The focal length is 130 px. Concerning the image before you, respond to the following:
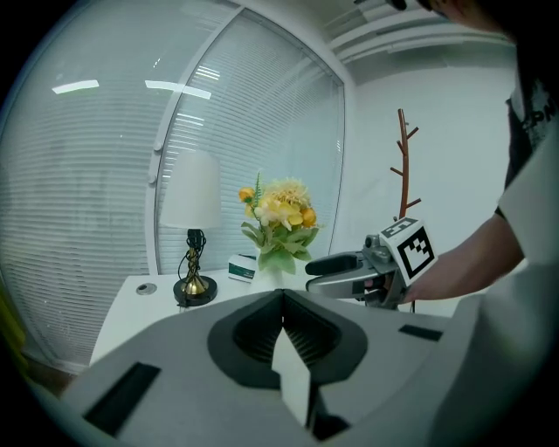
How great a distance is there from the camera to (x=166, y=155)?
33.7 cm

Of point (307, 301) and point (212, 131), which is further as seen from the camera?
point (212, 131)

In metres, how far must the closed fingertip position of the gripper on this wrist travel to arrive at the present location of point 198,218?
0.23

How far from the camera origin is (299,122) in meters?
0.63

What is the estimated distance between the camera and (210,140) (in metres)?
0.41

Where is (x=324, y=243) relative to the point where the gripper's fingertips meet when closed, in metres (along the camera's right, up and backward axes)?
(0.315, -0.093, -0.817)

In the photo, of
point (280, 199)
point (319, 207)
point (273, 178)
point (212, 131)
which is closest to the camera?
point (280, 199)

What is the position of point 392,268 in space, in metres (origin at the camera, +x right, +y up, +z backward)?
(0.135, -0.055, -0.126)

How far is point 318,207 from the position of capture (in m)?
0.82

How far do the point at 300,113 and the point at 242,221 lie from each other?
68.3cm

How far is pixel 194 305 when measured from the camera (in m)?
0.27

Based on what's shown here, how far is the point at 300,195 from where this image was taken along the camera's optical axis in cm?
19.8

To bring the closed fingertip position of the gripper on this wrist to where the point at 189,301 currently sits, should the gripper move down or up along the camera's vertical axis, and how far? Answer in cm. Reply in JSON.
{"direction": "down", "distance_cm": 14.5}

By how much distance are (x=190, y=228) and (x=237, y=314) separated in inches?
9.34

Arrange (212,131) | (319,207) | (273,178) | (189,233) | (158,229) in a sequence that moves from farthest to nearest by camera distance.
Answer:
1. (319,207)
2. (273,178)
3. (212,131)
4. (158,229)
5. (189,233)

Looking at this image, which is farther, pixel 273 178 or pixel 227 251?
pixel 273 178

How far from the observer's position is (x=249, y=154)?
513mm

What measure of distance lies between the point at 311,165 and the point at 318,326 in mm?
798

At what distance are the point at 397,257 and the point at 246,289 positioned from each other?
40.5 centimetres

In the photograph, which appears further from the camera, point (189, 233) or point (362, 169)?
point (362, 169)

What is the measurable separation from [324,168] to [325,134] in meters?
0.25

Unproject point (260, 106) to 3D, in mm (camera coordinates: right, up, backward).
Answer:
(-90, 547, -492)

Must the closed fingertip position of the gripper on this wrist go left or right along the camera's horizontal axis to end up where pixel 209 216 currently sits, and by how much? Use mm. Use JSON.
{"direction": "left", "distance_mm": 162}

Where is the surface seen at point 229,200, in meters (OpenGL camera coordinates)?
(-0.201, 0.090, -0.497)

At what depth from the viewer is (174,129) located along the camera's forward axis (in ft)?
1.09

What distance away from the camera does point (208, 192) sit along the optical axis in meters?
0.26

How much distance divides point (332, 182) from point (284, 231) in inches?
32.57
